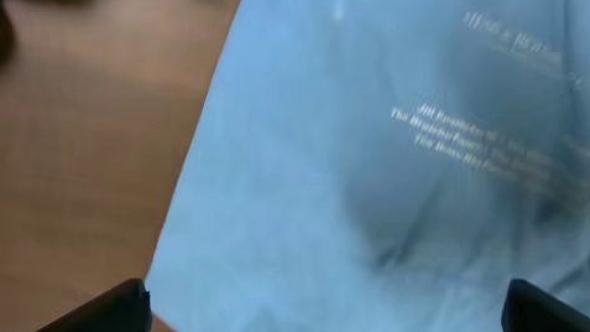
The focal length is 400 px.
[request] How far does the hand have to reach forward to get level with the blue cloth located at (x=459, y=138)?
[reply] Approximately 147 millimeters.
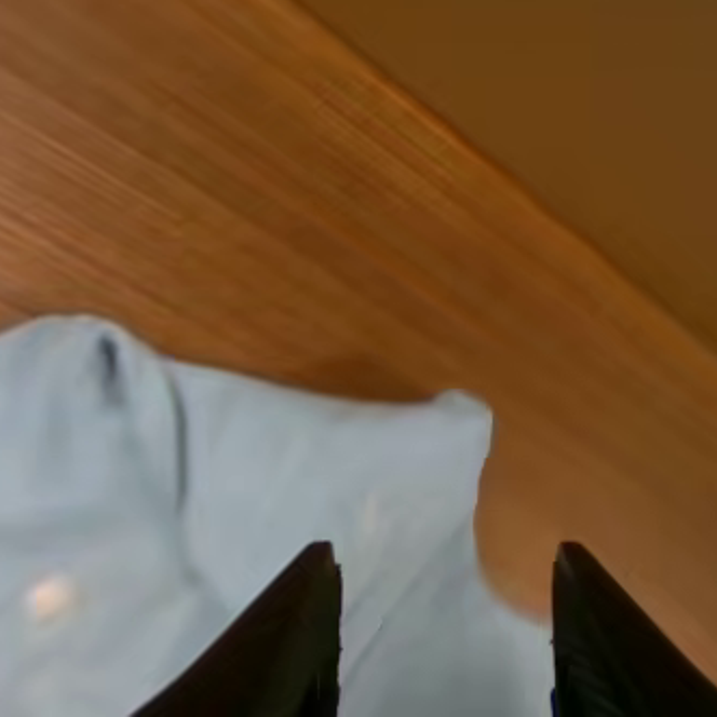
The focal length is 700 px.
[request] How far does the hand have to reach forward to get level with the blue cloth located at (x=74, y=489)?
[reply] Approximately 121 millimeters.
